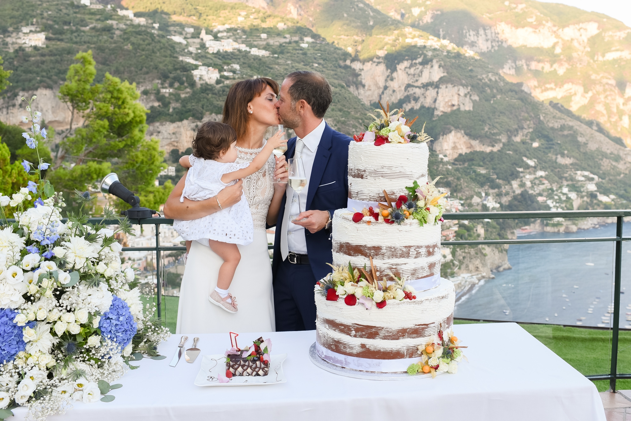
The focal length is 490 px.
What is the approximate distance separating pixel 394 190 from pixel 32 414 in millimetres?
1342

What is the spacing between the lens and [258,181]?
2.73m

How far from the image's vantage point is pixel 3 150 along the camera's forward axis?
25578 mm

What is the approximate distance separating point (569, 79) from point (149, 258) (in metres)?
63.1

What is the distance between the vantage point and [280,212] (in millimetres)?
2754

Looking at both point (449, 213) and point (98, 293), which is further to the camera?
point (449, 213)

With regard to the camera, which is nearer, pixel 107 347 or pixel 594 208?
pixel 107 347

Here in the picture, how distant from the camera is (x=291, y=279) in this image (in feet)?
8.99

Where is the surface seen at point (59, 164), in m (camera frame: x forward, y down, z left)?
(31.20, -2.89, 16.18)

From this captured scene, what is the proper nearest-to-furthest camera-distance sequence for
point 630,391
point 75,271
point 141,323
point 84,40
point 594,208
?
point 75,271
point 141,323
point 630,391
point 84,40
point 594,208

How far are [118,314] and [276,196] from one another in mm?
1293

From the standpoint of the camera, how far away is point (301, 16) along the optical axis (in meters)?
50.8

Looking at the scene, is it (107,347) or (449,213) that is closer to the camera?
(107,347)

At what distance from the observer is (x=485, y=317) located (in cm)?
394

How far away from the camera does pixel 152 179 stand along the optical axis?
107 feet

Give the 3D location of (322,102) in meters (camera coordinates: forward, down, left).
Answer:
(2.77, -0.61, -0.04)

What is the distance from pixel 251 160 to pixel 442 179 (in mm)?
33518

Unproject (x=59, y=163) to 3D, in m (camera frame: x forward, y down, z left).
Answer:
(31.62, -3.03, 16.40)

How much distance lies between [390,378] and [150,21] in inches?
1855

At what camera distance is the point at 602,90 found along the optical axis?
5556 cm

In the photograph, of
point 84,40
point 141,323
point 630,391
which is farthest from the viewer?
point 84,40

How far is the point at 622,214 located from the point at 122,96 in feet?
105

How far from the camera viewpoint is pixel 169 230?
38.5 m
